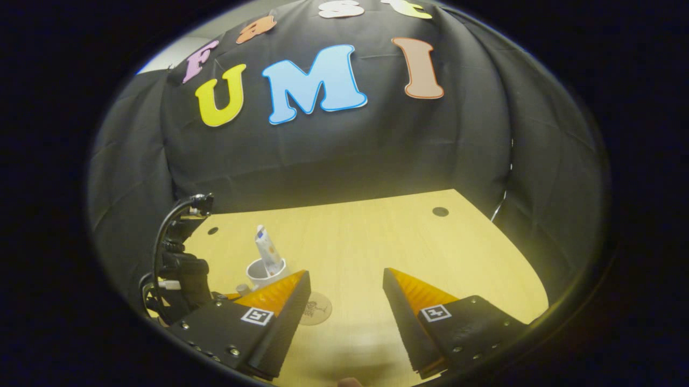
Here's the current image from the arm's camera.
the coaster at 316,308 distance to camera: 27.6 cm
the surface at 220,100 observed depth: 49.2 cm
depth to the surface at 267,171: 64.0 cm
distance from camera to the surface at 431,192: 63.9 cm
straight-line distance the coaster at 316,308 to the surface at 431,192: 61.2 cm
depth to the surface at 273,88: 48.1 cm
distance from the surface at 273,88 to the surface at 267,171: 37.9 cm
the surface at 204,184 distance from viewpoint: 65.1 cm
